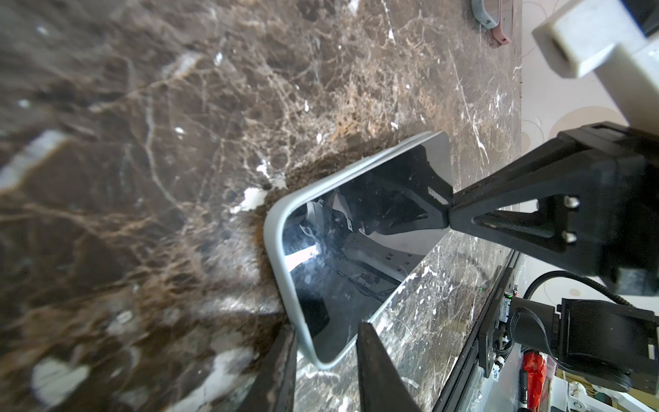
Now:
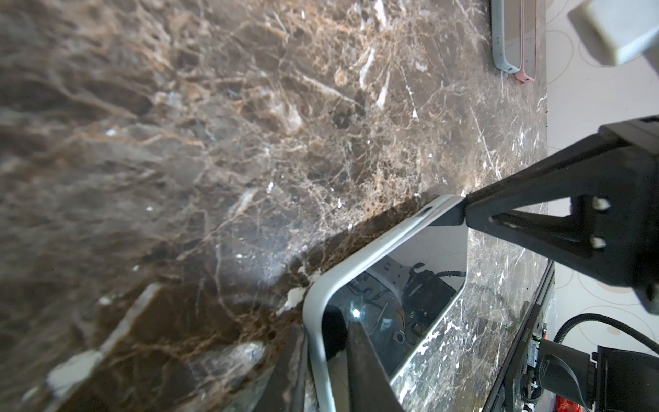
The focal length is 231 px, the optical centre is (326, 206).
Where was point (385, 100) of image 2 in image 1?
[358, 7]
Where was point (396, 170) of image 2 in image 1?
[371, 90]
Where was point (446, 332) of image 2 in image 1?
[423, 276]
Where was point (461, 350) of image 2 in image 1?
[437, 296]
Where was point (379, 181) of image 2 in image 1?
[352, 96]
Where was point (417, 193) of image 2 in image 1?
[394, 122]
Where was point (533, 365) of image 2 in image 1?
[505, 320]
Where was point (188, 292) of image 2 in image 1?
[108, 155]
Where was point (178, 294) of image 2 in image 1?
[93, 154]
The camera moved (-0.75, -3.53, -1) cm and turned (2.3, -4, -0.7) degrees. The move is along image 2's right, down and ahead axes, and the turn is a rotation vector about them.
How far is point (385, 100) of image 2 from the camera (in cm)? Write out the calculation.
Match in image 1: (358, 7)
Lens distortion: small, but non-square pixels can throw off triangulation
Depth by eye ≈ 13.3 cm
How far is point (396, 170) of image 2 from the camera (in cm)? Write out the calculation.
Match in image 1: (371, 90)
Lens distortion: small, but non-square pixels can throw off triangulation
Depth by eye ≈ 14.1 cm
